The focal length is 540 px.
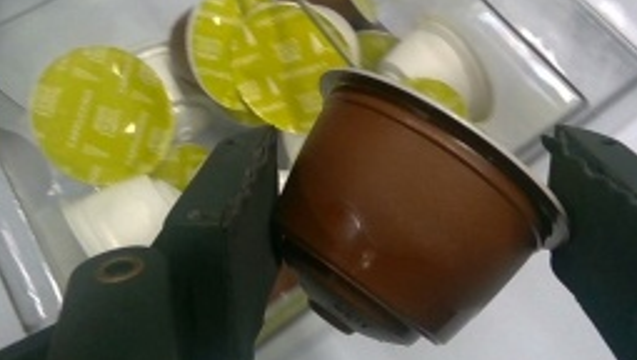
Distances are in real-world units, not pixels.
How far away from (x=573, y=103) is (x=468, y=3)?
6.1cm

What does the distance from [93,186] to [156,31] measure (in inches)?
2.94

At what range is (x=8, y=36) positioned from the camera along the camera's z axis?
0.20m

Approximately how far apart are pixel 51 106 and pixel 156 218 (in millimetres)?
56

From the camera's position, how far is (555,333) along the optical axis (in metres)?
0.25

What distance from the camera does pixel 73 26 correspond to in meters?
0.21

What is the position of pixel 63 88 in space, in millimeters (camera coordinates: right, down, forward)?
(-89, -33, 198)

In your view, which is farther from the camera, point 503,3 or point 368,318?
point 503,3

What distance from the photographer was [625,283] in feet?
0.24

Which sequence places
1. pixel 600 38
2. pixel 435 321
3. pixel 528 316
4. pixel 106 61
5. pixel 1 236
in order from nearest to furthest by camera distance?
pixel 435 321, pixel 106 61, pixel 528 316, pixel 1 236, pixel 600 38

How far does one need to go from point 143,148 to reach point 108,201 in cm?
3.3

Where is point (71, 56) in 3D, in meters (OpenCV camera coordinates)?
(-0.088, -0.045, 0.200)

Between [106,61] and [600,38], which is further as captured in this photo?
[600,38]

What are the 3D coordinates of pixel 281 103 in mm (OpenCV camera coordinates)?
(-14, -31, 218)

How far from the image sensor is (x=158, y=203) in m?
0.19

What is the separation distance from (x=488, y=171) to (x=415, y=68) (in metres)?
0.14

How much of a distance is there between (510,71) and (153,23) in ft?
0.49

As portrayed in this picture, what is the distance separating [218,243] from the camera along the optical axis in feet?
0.23

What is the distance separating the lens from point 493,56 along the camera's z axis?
0.20 meters

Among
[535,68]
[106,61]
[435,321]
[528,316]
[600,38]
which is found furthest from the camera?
[600,38]

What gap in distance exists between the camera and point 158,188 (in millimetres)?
192

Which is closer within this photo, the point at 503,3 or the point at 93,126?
the point at 93,126

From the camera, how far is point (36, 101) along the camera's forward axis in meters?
0.19
